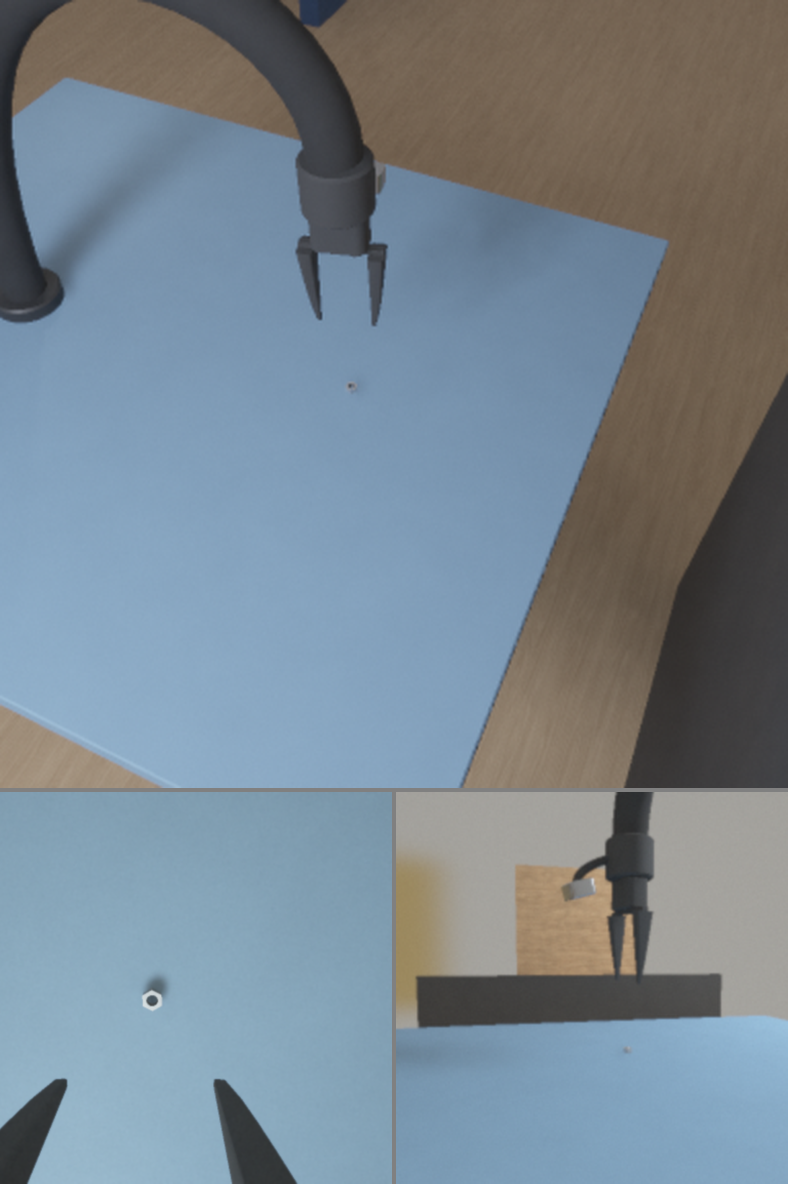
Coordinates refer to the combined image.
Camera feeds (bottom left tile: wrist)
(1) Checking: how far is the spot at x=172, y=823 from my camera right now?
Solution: 214 mm.
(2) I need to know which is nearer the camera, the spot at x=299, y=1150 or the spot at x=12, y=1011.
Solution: The spot at x=12, y=1011.
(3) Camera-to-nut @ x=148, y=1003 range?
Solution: 242 mm.
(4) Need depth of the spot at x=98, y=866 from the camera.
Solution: 217 mm.
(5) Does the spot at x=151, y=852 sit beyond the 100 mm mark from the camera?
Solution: Yes.
